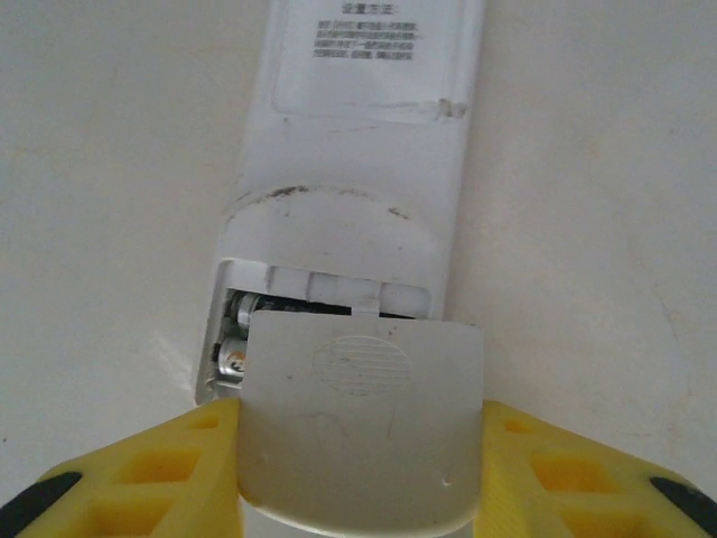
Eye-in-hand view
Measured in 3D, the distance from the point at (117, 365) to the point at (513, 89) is 5 inches.
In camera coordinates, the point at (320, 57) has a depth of 4 inches.
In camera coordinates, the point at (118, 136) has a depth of 5 inches.
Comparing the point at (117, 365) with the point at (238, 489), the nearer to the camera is the point at (238, 489).
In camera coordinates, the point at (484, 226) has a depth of 4 inches.
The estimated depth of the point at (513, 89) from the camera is 4 inches.
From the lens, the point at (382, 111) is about 4 inches away.
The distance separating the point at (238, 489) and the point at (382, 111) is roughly 3 inches.
